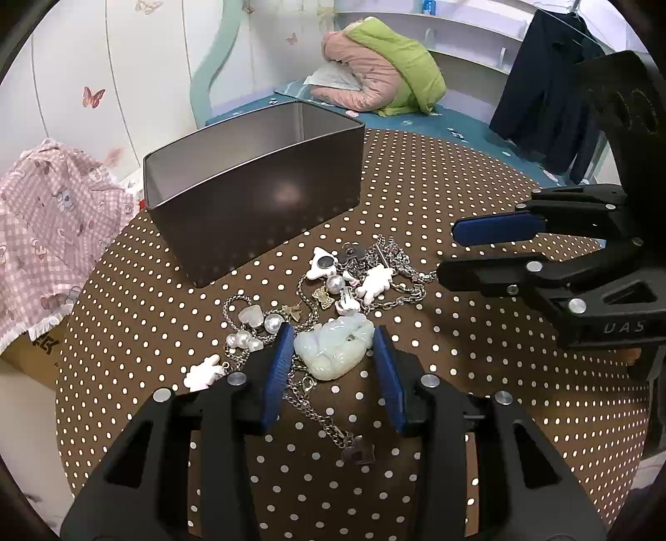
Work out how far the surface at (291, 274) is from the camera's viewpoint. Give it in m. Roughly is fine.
0.16 metres

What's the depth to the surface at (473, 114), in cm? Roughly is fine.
119 centimetres

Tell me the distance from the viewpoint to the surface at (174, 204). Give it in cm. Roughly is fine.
11 centimetres

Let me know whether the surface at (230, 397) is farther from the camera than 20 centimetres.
no

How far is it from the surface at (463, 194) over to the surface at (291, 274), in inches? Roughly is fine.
7 inches

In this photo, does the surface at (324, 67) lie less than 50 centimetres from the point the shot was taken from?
no

